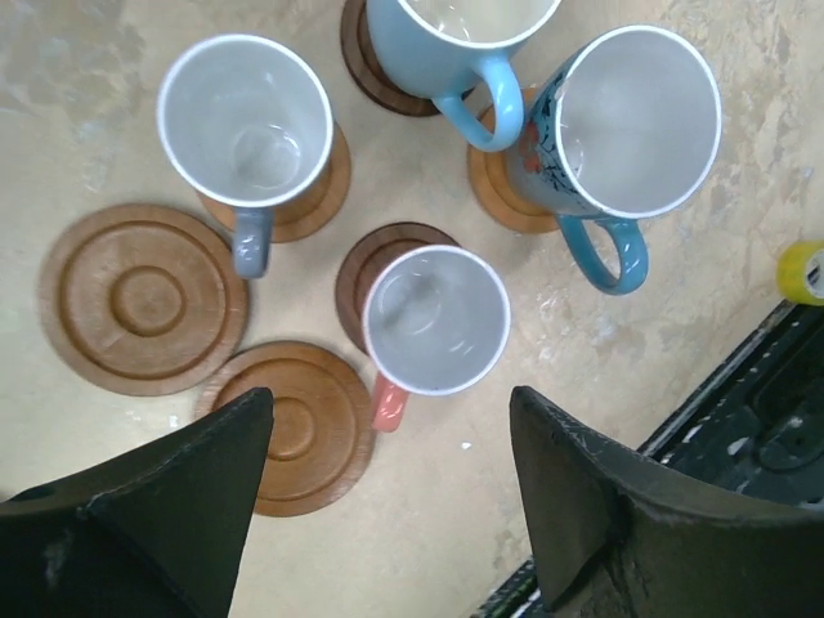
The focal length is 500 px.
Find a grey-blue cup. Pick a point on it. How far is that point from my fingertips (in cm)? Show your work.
Where the fingertips would meet: pixel (390, 397), depth ≈ 14.8 cm
Grey-blue cup: pixel (245, 110), depth ≈ 25.9 cm
Ahead = object depth - fingertip depth = 25.9 - 14.8 = 11.1 cm
Right of the fingertips ≈ -8.2 cm
Down from the fingertips ≈ -13.0 cm
Straight-line distance = √(ahead² + right² + down²) = √(11.1² + (-8.2)² + (-13.0)²) = 19.0 cm
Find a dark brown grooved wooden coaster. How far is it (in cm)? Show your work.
Pixel: (144, 309)
Opposite edges: (40, 299), (246, 299)
Span in the image = 246 - 40 = 206 px
Physical span ≈ 10.9 cm
Distance = focal length × physical span / span in the image = 500 × 10.9 / 206 = 26.5 cm
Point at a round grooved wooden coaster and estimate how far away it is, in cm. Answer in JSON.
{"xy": [390, 241], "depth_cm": 30.6}
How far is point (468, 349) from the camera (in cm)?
25.6
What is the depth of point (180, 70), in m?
0.196
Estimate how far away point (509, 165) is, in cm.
28.9
